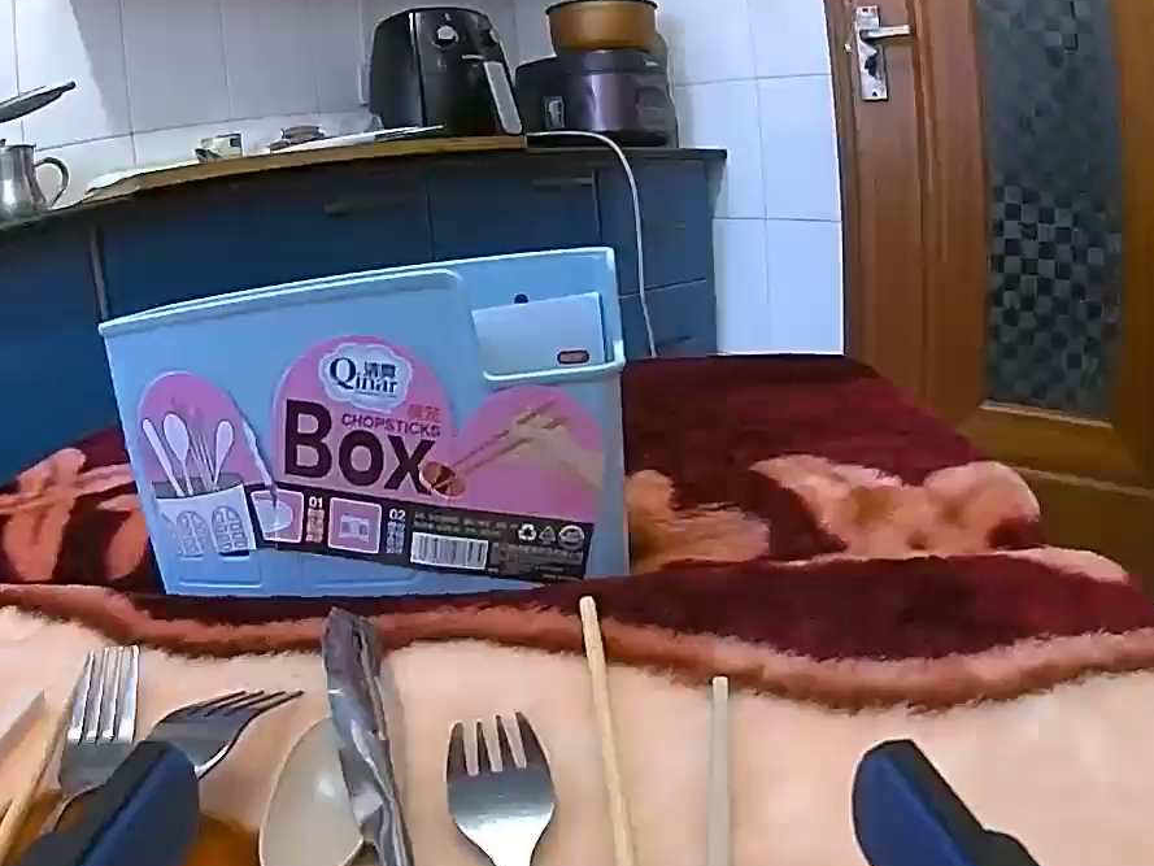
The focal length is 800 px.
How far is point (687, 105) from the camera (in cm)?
149.4
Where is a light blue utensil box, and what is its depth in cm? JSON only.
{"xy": [392, 430], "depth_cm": 25.7}
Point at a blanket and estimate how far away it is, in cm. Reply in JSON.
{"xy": [876, 582], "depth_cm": 24.3}
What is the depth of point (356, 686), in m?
0.207
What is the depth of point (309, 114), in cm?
135.2
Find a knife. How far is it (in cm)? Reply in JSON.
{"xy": [349, 640], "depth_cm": 23.0}
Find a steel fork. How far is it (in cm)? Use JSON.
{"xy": [501, 793], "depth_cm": 17.2}
